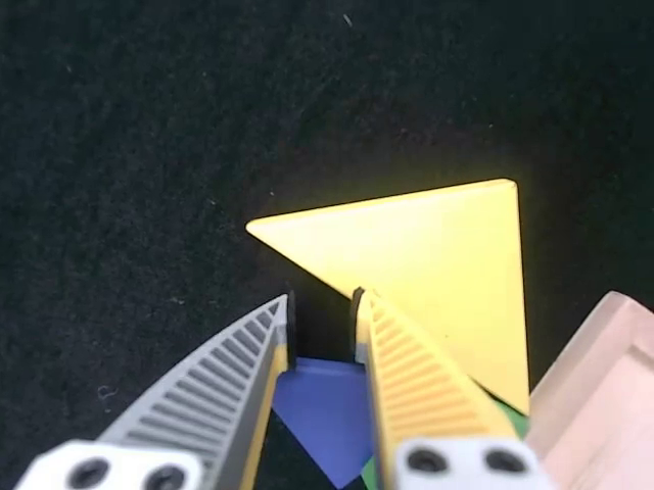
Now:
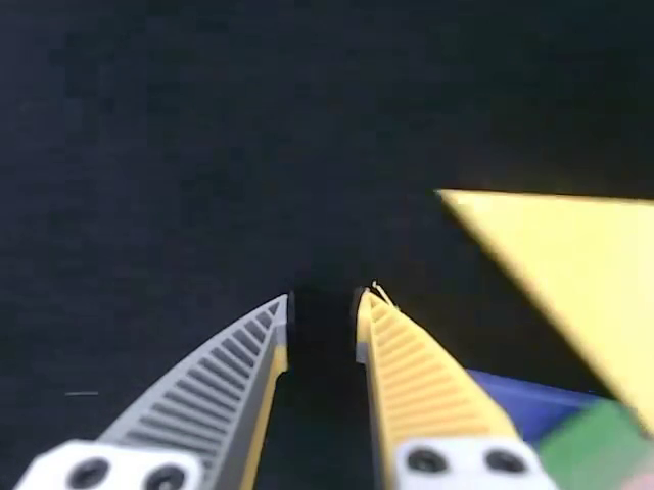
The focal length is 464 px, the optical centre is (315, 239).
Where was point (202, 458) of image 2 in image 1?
on the gripper
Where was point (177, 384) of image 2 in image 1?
on the gripper
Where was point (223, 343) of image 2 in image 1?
on the gripper
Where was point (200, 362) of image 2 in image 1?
on the gripper
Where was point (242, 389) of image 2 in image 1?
on the gripper
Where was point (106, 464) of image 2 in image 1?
on the gripper
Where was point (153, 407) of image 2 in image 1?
on the gripper
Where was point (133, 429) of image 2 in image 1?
on the gripper
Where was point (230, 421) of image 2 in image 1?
on the gripper
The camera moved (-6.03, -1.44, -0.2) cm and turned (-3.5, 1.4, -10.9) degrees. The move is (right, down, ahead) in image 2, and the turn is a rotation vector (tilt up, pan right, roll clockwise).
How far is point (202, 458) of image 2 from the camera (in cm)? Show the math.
Same point in image 1: it moves with the camera, so can't triangulate
Estimated depth ≈ 7.4 cm
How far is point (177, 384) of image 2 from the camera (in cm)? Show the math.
Same point in image 1: it moves with the camera, so can't triangulate
Estimated depth ≈ 9.0 cm
